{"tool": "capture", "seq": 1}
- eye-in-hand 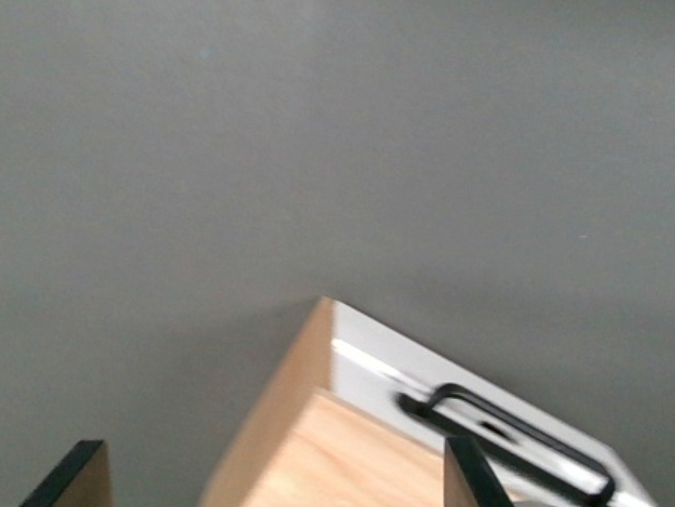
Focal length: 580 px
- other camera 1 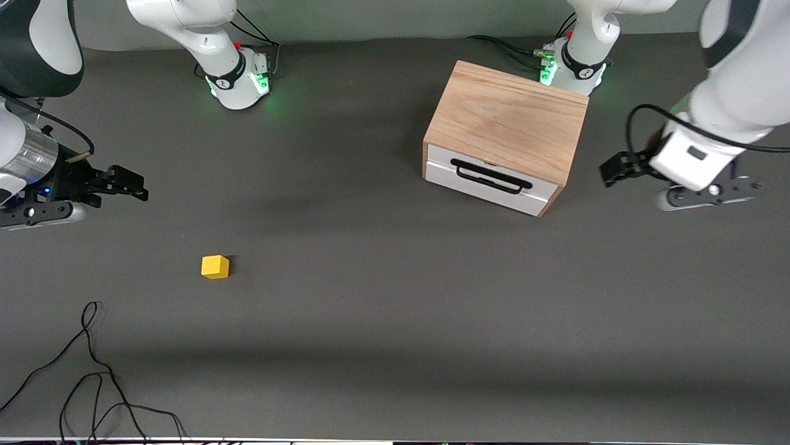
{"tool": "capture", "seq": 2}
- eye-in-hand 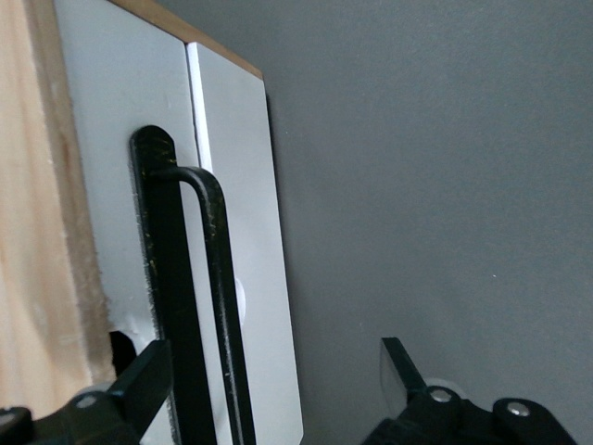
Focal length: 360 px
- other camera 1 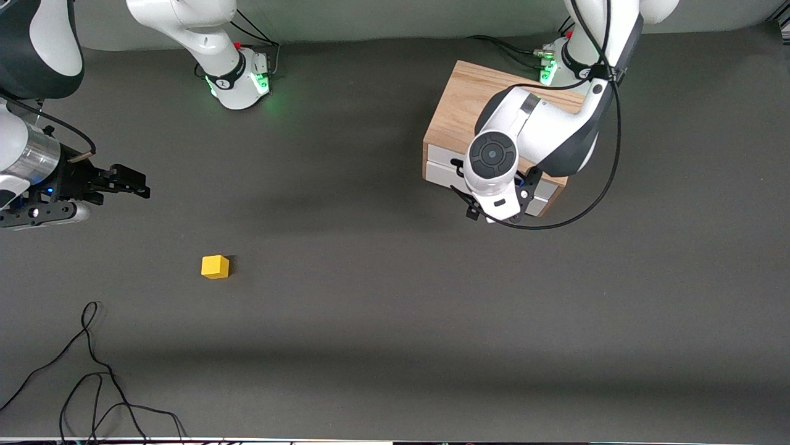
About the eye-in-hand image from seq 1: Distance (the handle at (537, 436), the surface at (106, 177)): 44.3 centimeters
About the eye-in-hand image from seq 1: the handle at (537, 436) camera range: 43.4 centimeters
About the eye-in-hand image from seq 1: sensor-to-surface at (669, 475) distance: 62.3 centimeters
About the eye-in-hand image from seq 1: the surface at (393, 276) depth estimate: 57.0 centimeters
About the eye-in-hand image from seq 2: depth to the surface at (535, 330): 27.9 centimeters
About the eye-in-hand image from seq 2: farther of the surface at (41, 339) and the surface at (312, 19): the surface at (312, 19)
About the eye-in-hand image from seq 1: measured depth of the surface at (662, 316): 58.0 centimeters
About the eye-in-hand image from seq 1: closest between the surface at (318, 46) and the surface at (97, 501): the surface at (97, 501)
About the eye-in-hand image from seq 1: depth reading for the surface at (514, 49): 52.0 centimeters
